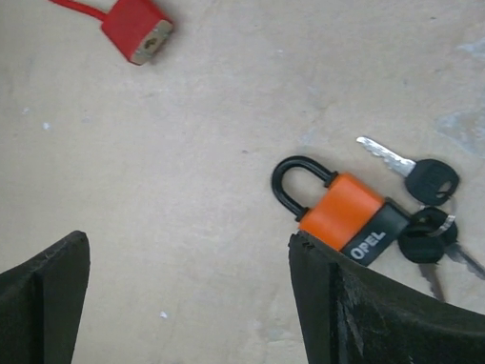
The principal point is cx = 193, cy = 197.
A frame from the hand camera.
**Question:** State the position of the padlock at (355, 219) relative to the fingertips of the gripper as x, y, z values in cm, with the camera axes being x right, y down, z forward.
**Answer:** (8.6, -0.4, 6.6)

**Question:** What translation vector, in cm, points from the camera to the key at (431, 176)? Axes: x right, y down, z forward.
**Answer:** (12.2, -1.1, 21.2)

